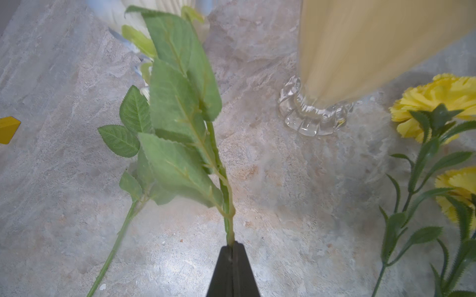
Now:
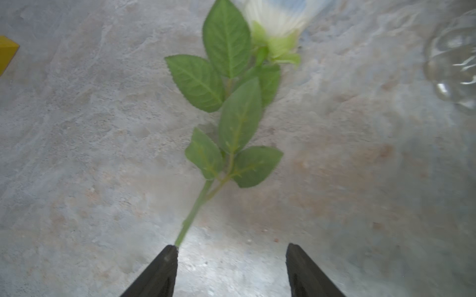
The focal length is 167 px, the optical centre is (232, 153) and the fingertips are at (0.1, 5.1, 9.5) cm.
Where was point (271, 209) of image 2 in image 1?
[178, 218]
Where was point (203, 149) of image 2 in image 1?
[128, 182]
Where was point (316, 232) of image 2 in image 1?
[208, 232]
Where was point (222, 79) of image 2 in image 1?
[135, 135]
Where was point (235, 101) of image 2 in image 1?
[143, 149]
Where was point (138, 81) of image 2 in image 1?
[94, 137]
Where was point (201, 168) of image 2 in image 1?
[130, 194]
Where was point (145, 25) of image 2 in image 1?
[100, 100]
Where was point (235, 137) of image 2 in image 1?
[147, 171]
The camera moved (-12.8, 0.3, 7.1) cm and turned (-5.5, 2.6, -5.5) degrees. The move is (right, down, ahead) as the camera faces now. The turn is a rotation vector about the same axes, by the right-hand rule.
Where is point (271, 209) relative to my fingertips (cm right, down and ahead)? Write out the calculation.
Same point in image 1: (178, 218)
Lens distortion: small
With the camera's turn undone = (178, 218) rotated by (5.5, -2.6, 5.5) degrees = (166, 195)
Parallax in x = 166 - 271 = -105 px
Pixels from centre = 166 - 232 = -66 px
Depth = (focal length × move right - pixels from centre × move ahead) / parallax = (167 × (-12.8) - (-66) × 7.1) / (-105) = (-2137.6 - (-468.6)) / (-105) = -1669 / (-105) = 15.9 cm
Right of the camera ≈ 3.7 cm
Down from the camera ≈ 5.0 cm
Offset = (right, down, depth) - fingertips = (3.7, 5.0, 15.9) - (0.1, 5.1, 9.5) = (3.6, -0.1, 6.4) cm
Would the fingertips close on that exact spot? no
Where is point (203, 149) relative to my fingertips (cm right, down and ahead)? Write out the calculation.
Same point in image 1: (128, 182)
Lens distortion: small
With the camera's turn undone = (128, 182) rotated by (5.5, -2.6, 5.5) degrees = (117, 156)
Parallax in x = 117 - 203 = -86 px
Pixels from centre = 117 - 232 = -115 px
Depth = (focal length × move right - pixels from centre × move ahead) / parallax = (167 × (-12.8) - (-115) × 7.1) / (-86) = (-2137.6 - (-816.5)) / (-86) = -1321.1 / (-86) = 15.4 cm
Right of the camera = (x - centre x) × depth / focal length = (203 - 232) × 15.4 / 167 = -2.7 cm
Down from the camera = (y - centre y) × depth / focal length = (149 - 153) × 15.4 / 167 = -0.4 cm
Offset = (right, down, depth) - fingertips = (-2.7, -0.4, 15.4) - (0.1, 5.1, 9.5) = (-2.8, -5.5, 5.9) cm
Would the fingertips close on that exact spot? no
